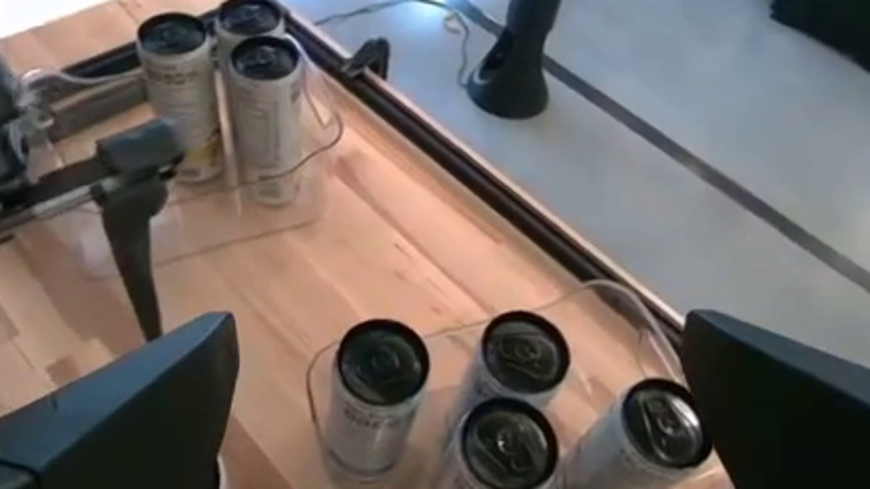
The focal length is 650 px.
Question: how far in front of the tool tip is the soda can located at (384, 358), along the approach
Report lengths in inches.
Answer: 8.8 in more.

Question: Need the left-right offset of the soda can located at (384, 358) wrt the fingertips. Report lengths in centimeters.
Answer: I'd say 2.4 cm left.

